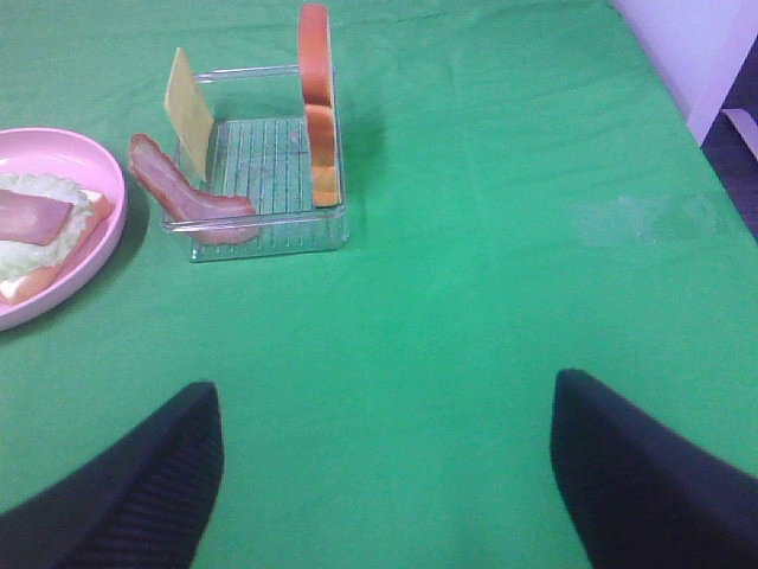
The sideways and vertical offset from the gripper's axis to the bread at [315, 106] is 3.8 cm left and 2.7 cm up.
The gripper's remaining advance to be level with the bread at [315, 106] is 32.6 cm.
